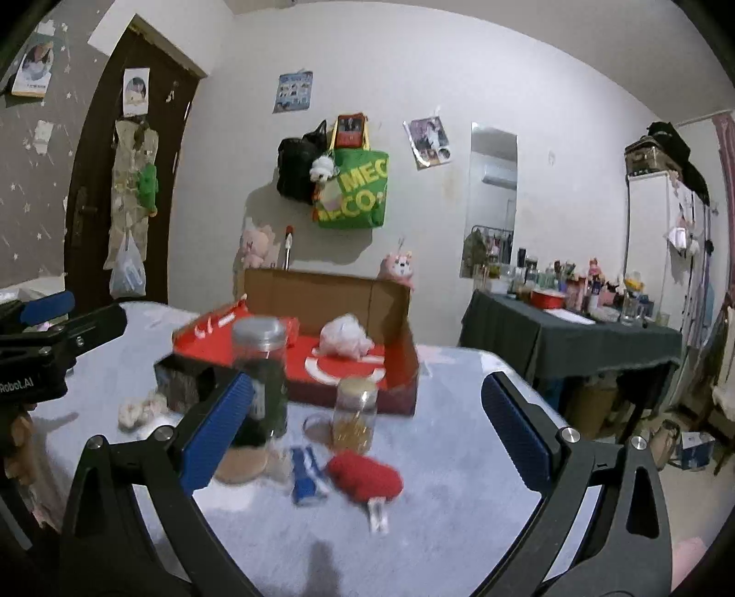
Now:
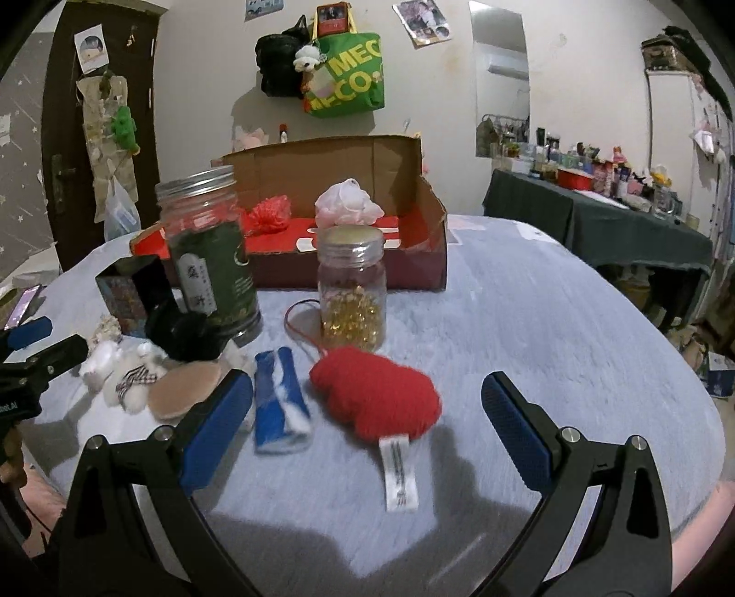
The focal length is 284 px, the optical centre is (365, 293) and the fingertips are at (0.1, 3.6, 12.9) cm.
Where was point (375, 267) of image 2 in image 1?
[371, 408]
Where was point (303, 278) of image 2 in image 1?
[316, 400]
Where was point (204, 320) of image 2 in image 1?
[258, 424]
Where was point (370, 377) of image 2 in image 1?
[363, 468]
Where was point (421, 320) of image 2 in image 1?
[395, 436]
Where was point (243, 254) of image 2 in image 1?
[284, 385]
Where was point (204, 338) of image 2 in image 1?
[257, 434]
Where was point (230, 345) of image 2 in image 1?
[273, 441]
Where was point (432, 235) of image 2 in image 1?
[408, 382]
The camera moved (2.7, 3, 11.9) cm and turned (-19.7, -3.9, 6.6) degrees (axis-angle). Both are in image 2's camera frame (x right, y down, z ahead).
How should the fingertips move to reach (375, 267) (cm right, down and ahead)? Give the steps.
In image 1: (371, 408)
Lens distortion: too large to triangulate
Estimated depth: about 16.7 cm
Right of the camera = (x - centre x) * depth / focal length = (375 - 365) * 16.7 / 284 = 0.6 cm
Down from the camera = (y - centre y) * depth / focal length = (267 - 293) * 16.7 / 284 = -1.5 cm
From the fingertips = (right, down, depth) - fingertips = (0.6, -1.5, 16.7) - (0.1, 3.6, 12.9) = (0.5, -5.1, 3.8) cm
Between the fingers? no
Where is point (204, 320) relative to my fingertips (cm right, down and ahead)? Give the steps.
In image 1: (258, 424)
Lens distortion: large, but it has little effect on this depth
With the camera's turn undone = (258, 424) rotated by (19.7, 3.9, -6.6) degrees = (297, 326)
Shift in x = 297 - 204 = 93 px
Pixels from centre = 297 - 365 = -68 px
Depth = (focal length * move right - pixels from centre * move ahead) / shift = (284 * 2.7 - (-68) * 11.9) / 93 = (766.8 - (-809.2)) / 93 = 1576 / 93 = 16.9 cm
Right of the camera: about -10.8 cm
Down from the camera: about 1.8 cm
From the fingertips = (right, down, depth) - fingertips = (-10.8, 1.8, 16.9) - (0.1, 3.6, 12.9) = (-10.9, -1.8, 4.0) cm
Between the fingers? no
